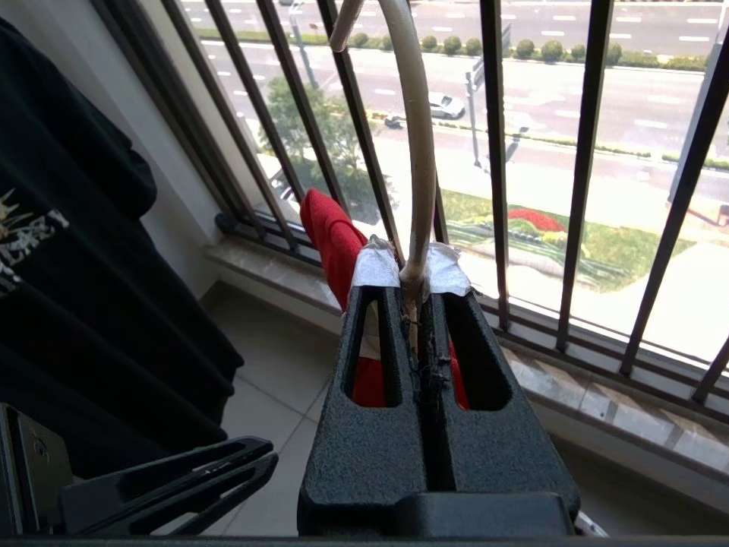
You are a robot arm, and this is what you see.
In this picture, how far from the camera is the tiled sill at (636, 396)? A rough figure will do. 966 mm.
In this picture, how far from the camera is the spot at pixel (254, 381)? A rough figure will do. 1613 mm.
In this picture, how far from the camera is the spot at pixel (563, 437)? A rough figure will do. 1109 mm.
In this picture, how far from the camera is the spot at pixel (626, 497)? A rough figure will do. 1108 mm.
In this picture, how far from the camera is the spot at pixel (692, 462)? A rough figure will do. 883 mm.
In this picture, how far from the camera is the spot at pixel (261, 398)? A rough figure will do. 1565 mm.
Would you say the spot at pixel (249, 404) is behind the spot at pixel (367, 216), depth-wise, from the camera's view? Yes.
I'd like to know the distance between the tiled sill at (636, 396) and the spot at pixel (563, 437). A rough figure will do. 211 mm.
